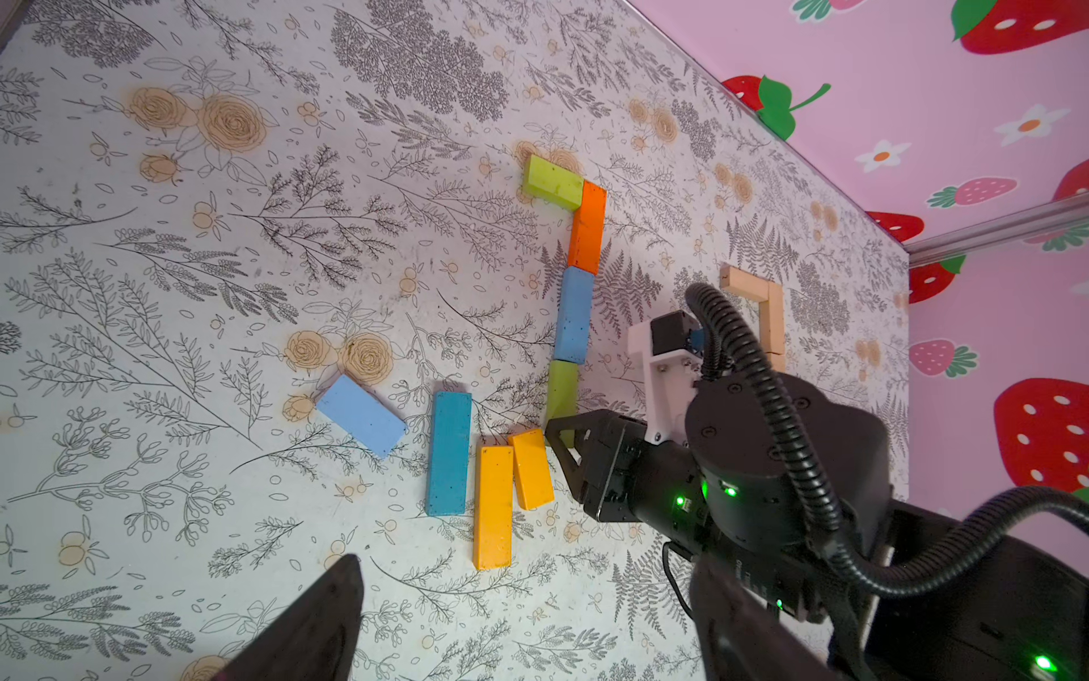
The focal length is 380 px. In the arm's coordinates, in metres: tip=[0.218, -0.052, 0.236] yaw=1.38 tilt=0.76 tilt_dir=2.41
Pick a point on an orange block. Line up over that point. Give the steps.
Orange block: at (584, 256)
Going straight down, the gripper lands at: (403, 468)
Gap right in the picture ≈ 0.158 m
Gap up in the picture ≈ 0.182 m
Picture right, in the arm's axes = (cos(yaw), sin(yaw)) = (cos(1.38), sin(1.38)) = (0.190, 0.982)
Picture up, in the arm's axes = (-sin(yaw), cos(yaw)) = (-0.982, 0.190)
Move = gap right × picture right + gap up × picture up = 0.158 × (0.190, 0.982) + 0.182 × (-0.982, 0.190) = (-0.149, 0.190) m
New position = tip + move = (0.218, -0.052) + (-0.149, 0.190) = (0.069, 0.138) m
Distance to move = √((-0.149)² + 0.190²) = 0.241 m
Lined up before moving (within 0.02 m)? 0.241 ≥ 0.02, so no
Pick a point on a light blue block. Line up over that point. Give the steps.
Light blue block: at (576, 291)
Going straight down, the gripper lands at: (403, 468)
Gap right in the picture ≈ 0.149 m
Gap up in the picture ≈ 0.148 m
Picture right, in the arm's axes = (cos(yaw), sin(yaw)) = (cos(1.38), sin(1.38)) = (0.190, 0.982)
Picture up, in the arm's axes = (-sin(yaw), cos(yaw)) = (-0.982, 0.190)
Move = gap right × picture right + gap up × picture up = 0.149 × (0.190, 0.982) + 0.148 × (-0.982, 0.190) = (-0.117, 0.174) m
New position = tip + move = (0.218, -0.052) + (-0.117, 0.174) = (0.101, 0.122) m
Distance to move = √((-0.117)² + 0.174²) = 0.210 m
Lined up before moving (within 0.02 m)? 0.210 ≥ 0.02, so no
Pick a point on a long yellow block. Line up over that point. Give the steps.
Long yellow block: at (493, 526)
Going straight down, the gripper lands at: (403, 468)
Gap right in the picture ≈ 0.070 m
Gap up in the picture ≈ -0.045 m
Picture right, in the arm's axes = (cos(yaw), sin(yaw)) = (cos(1.38), sin(1.38)) = (0.190, 0.982)
Picture up, in the arm's axes = (-sin(yaw), cos(yaw)) = (-0.982, 0.190)
Move = gap right × picture right + gap up × picture up = 0.070 × (0.190, 0.982) + (-0.045) × (-0.982, 0.190) = (0.057, 0.060) m
New position = tip + move = (0.218, -0.052) + (0.057, 0.060) = (0.275, 0.008) m
Distance to move = √(0.057² + 0.060²) = 0.083 m
Lined up before moving (within 0.02 m)? 0.083 ≥ 0.02, so no
